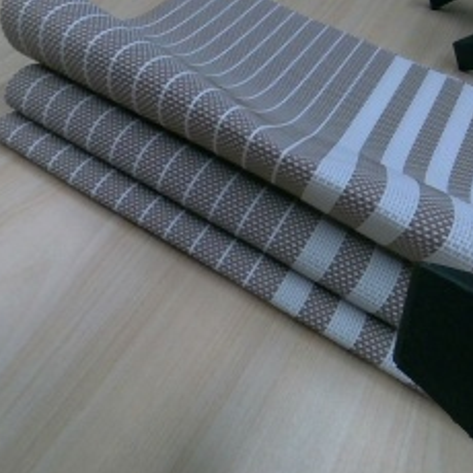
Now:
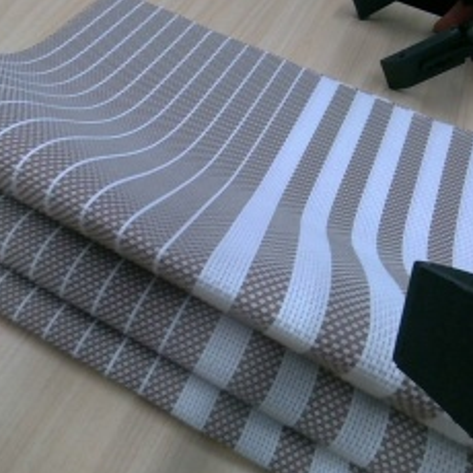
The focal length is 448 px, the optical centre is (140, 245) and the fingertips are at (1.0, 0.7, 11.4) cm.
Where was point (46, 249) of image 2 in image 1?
[174, 162]
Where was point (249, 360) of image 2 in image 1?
[343, 255]
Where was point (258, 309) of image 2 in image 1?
[362, 198]
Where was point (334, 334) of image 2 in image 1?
[425, 220]
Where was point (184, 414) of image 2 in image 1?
[282, 301]
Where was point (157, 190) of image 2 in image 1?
[268, 120]
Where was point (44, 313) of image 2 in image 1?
[165, 217]
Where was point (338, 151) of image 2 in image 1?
[412, 115]
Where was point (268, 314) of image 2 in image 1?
[371, 202]
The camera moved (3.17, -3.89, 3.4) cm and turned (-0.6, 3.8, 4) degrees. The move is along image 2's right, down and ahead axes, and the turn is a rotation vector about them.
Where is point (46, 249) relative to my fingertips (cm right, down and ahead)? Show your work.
Match in image 1: (174, 162)
Lens distortion: small
With the camera's turn undone = (174, 162) rotated by (0.6, -3.8, -4) degrees = (138, 156)
Shift in y = 156 - 249 = -93 px
Pixels from centre = 156 - 245 = -89 px
Depth = (focal length · move down - pixels from centre · move ahead) / shift = (448 · (-3.89) - (-89) · 3.4) / (-93) = (-1742.72 - (-302.6)) / (-93) = -1440.12 / (-93) = 15.5 cm
Right of the camera = (x - centre x) · depth / focal length = (46 - 140) · 15.5 / 448 = -3.3 cm
Down from the camera = (y - centre y) · depth / focal length = (249 - 245) · 15.5 / 448 = 0.1 cm
Offset = (right, down, depth) - fingertips = (-3.3, 0.1, 15.5) - (1.0, 0.7, 11.4) = (-4.3, -0.6, 4.1) cm
If I closed now, would that point be between the fingertips? no
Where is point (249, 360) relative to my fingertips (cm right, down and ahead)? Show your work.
Match in image 1: (343, 255)
Lens distortion: small
With the camera's turn undone = (343, 255) rotated by (0.6, -3.8, -4) degrees = (308, 237)
Shift in y = 237 - 360 = -123 px
Pixels from centre = 237 - 245 = -8 px
Depth = (focal length · move down - pixels from centre · move ahead) / shift = (448 · (-3.89) - (-8) · 3.4) / (-123) = (-1742.72 - (-27.2)) / (-123) = -1715.52 / (-123) = 13.9 cm
Right of the camera = (x - centre x) · depth / focal length = (249 - 140) · 13.9 / 448 = 3.4 cm
Down from the camera = (y - centre y) · depth / focal length = (360 - 245) · 13.9 / 448 = 3.6 cm
Offset = (right, down, depth) - fingertips = (3.4, 3.6, 13.9) - (1.0, 0.7, 11.4) = (2.4, 2.9, 2.5) cm
If I closed now, would that point be between the fingertips? no
